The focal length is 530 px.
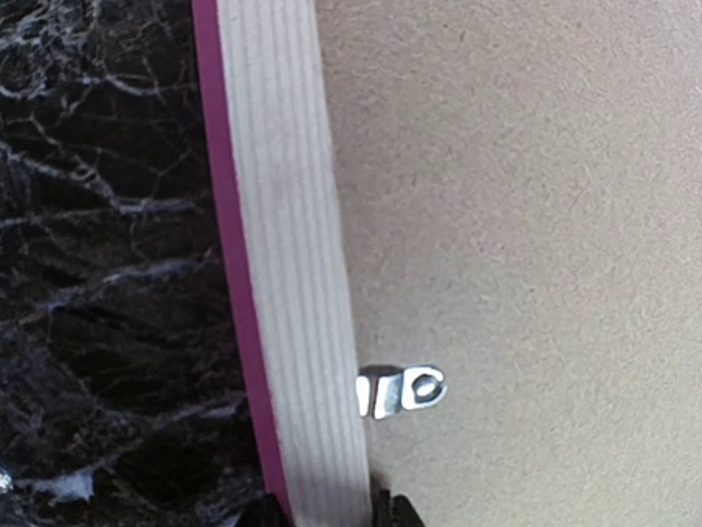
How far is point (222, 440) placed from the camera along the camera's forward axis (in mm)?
94

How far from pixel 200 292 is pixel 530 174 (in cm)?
7.0

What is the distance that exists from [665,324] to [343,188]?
4.20 inches

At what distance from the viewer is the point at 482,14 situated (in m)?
0.095

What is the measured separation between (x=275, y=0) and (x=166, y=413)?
2.81 inches

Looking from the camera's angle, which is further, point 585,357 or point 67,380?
point 585,357

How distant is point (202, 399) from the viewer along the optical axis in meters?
0.091

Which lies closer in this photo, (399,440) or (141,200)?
(141,200)

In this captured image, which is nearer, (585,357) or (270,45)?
(270,45)

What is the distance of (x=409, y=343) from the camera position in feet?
0.331

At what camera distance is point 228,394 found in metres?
0.093

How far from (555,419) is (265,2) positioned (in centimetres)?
11.2

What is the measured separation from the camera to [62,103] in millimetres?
73

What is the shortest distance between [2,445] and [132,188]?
5.2cm

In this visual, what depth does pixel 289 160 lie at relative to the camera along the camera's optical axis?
7.6 centimetres

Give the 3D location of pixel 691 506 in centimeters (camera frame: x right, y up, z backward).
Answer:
(13.9, -9.9, -17.0)

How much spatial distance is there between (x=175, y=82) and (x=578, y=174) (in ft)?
0.283

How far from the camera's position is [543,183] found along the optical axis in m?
0.107

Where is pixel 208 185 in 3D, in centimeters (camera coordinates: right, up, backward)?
(-2.4, 1.3, -8.5)

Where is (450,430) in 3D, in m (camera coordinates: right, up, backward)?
(0.021, -0.036, -0.109)

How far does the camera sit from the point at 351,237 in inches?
3.65
